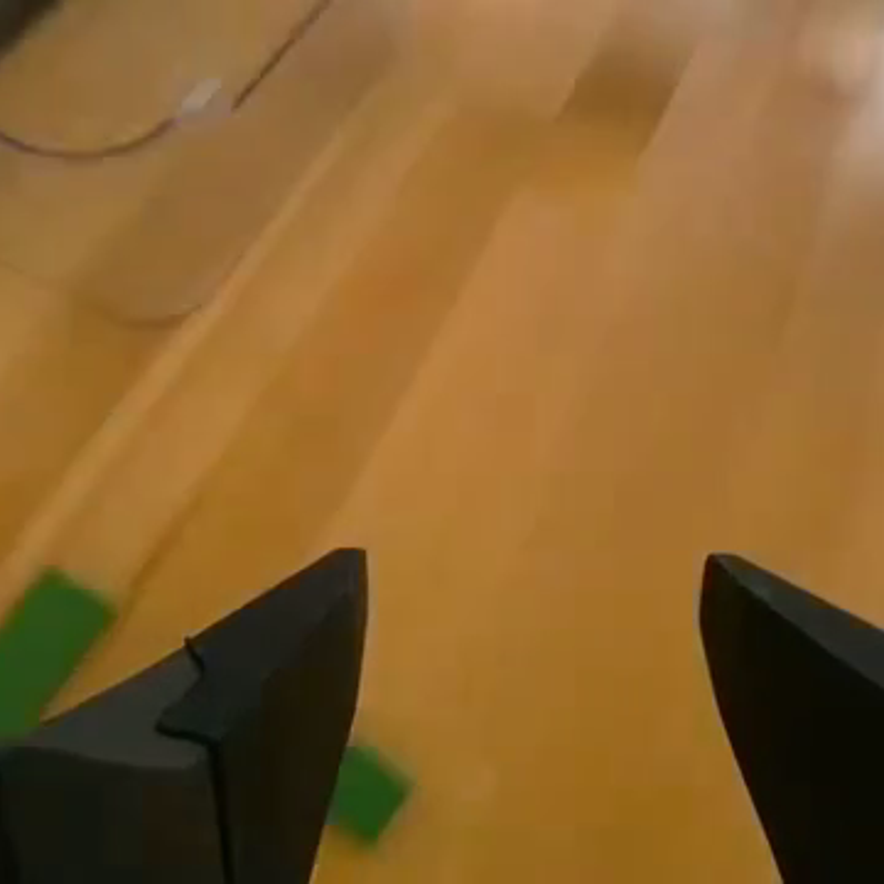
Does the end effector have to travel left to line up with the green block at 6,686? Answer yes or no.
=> yes
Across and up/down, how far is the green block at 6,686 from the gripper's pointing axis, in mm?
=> 162 mm to the left, 108 mm down
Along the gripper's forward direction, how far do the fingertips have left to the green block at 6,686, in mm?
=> 121 mm
